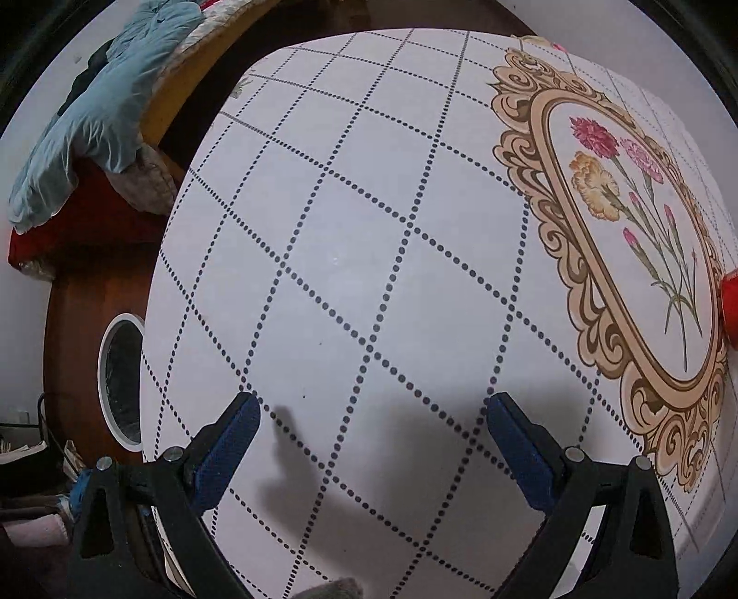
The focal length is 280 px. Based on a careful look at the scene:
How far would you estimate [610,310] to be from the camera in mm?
109

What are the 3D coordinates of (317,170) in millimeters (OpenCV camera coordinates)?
(-32, -84, 151)

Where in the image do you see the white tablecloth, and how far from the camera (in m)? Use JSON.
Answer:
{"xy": [350, 221], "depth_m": 0.140}

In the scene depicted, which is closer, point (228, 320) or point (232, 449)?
point (232, 449)

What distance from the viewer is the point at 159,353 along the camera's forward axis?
0.145 meters

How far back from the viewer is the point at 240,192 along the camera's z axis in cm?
15.7

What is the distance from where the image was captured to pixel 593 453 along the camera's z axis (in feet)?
0.318

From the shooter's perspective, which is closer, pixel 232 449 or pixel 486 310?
pixel 232 449

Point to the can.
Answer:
(729, 308)

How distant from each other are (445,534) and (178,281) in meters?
0.211

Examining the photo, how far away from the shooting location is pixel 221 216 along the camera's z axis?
15.6 centimetres

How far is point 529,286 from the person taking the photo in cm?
12.0

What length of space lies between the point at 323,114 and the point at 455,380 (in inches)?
7.41

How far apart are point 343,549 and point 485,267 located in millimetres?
159

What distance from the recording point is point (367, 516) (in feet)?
0.361

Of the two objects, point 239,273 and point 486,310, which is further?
point 239,273

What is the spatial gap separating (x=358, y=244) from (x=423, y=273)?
0.116 feet

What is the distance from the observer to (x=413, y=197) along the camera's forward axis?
13.7 cm

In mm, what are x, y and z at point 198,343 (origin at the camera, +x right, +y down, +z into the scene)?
(-100, 18, 141)

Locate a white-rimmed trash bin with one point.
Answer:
[120,382]
